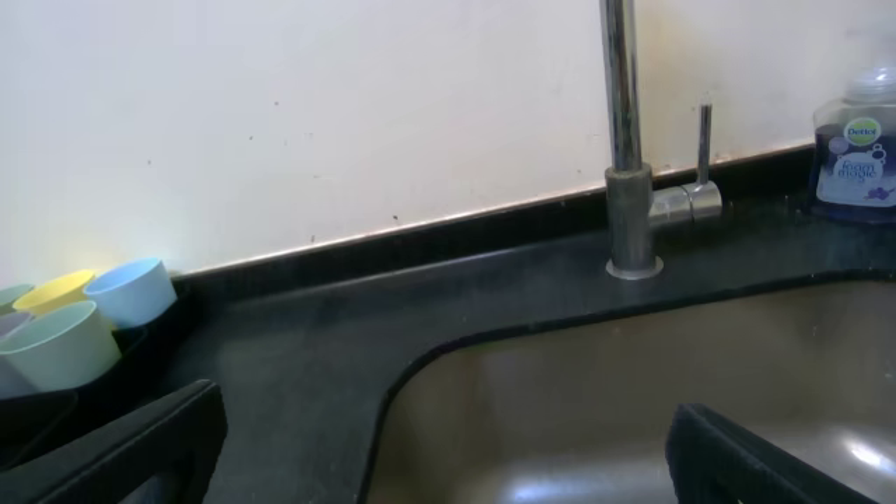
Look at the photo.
Q: Does aligning the hand with the faucet at x=646, y=209 involve moving right? Write 1 for yes and 0 for no.
A: 1
